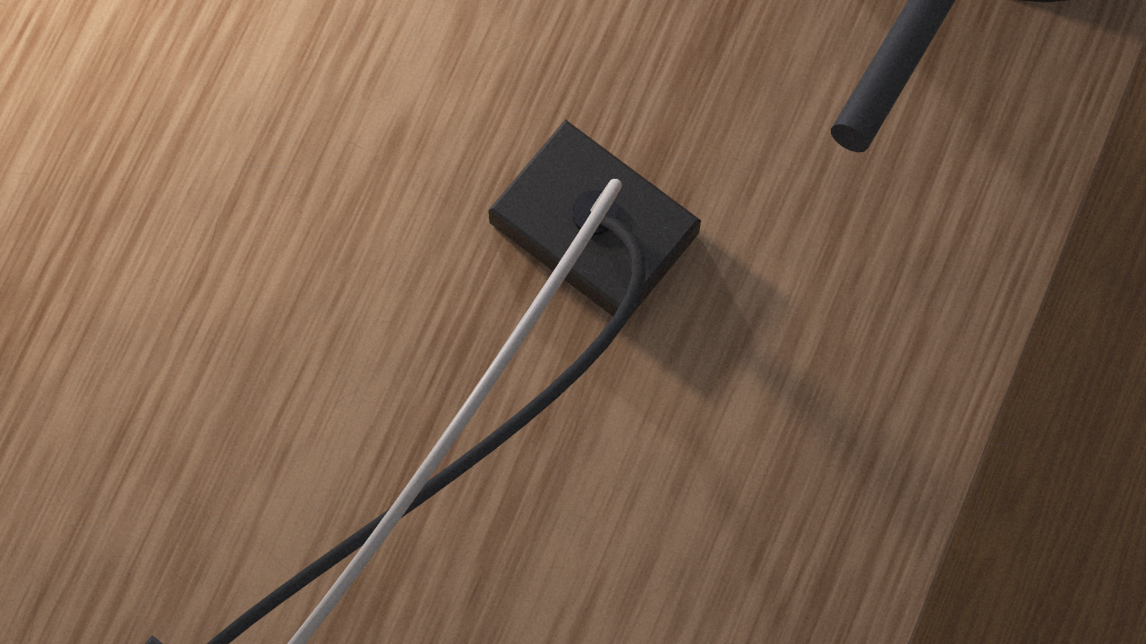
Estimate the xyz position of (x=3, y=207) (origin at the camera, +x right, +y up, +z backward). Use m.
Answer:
(-0.322, 0.065, -1.607)

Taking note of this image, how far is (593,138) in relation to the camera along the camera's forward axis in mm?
1620

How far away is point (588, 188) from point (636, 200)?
0.090 feet

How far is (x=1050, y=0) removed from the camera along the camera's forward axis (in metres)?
1.64

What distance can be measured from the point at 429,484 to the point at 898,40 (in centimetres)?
34.9

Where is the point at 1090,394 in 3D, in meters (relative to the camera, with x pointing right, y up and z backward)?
(0.459, -0.064, -2.524)

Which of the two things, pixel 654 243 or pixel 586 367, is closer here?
pixel 586 367

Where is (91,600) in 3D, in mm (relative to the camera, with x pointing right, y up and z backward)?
(-261, -151, -1542)

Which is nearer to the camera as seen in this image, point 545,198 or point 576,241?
point 576,241

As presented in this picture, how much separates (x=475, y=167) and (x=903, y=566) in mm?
330

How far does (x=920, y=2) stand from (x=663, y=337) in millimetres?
237

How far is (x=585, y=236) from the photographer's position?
140.6 cm

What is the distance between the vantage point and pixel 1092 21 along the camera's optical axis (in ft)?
5.39

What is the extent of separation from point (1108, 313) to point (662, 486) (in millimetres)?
1078

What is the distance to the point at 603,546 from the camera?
5.093 ft

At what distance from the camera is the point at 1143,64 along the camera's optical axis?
8.576 ft

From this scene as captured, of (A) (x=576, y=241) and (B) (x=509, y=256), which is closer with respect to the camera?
(A) (x=576, y=241)

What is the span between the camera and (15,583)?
1.54 m

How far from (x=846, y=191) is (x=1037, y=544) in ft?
3.11

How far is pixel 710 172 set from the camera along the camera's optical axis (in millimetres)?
1614

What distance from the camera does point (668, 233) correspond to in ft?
5.17
